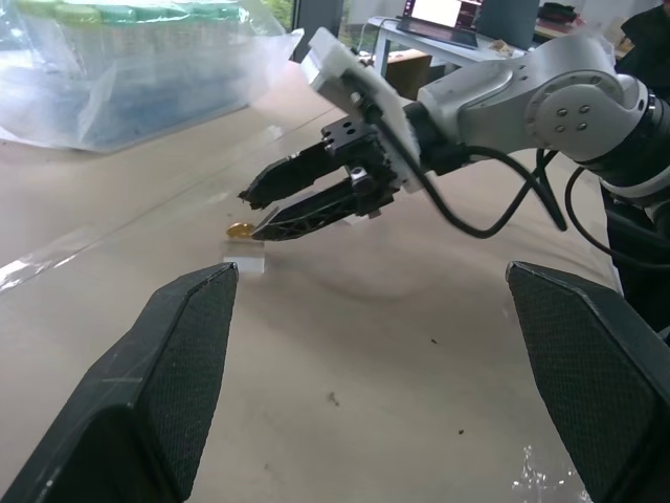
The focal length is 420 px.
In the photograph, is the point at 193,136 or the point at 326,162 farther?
the point at 193,136

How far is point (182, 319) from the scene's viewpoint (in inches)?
2.73

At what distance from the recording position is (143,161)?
40.1 cm

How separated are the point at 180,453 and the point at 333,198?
0.699ft

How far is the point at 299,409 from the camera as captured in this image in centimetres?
22.0

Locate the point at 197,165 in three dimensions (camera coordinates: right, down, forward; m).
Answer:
(-0.139, -0.087, 0.416)

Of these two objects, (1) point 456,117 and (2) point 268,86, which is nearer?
(1) point 456,117

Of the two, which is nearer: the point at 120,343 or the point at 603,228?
the point at 120,343

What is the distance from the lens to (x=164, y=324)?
0.219 ft

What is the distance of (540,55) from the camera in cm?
24.7

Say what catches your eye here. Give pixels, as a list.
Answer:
- laptop [437, 14]

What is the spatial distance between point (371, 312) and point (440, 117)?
13.5cm

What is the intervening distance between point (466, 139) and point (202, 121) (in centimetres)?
34.8

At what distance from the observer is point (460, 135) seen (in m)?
0.262

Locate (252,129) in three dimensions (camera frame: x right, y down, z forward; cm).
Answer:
(-10.2, -15.0, 50.7)

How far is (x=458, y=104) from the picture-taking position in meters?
0.254

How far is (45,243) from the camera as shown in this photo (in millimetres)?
286

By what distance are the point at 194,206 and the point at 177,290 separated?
29.6 centimetres
